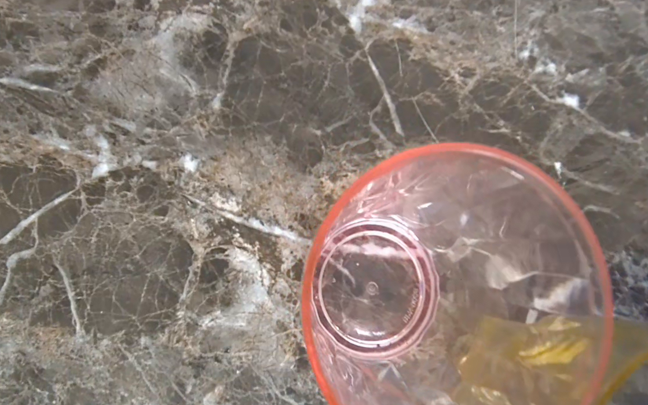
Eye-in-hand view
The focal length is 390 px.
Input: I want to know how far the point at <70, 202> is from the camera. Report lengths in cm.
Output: It's roughly 18 cm from the lens.
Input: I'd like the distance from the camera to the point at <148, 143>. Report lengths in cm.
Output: Roughly 19 cm from the viewpoint.
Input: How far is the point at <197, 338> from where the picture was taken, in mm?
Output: 179 mm or so.
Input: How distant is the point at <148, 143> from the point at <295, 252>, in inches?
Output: Just about 4 in.
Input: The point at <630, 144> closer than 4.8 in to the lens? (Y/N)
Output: N
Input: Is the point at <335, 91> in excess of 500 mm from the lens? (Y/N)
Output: N
